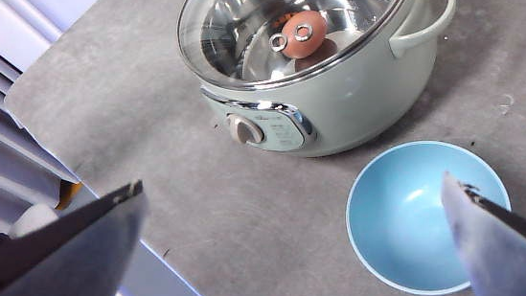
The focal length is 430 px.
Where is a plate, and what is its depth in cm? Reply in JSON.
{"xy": [427, 215], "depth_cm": 36.6}
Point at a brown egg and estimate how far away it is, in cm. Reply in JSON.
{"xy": [306, 31], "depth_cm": 44.2}
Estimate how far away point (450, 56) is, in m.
0.464
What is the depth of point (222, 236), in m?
0.445
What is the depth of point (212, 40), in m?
0.443
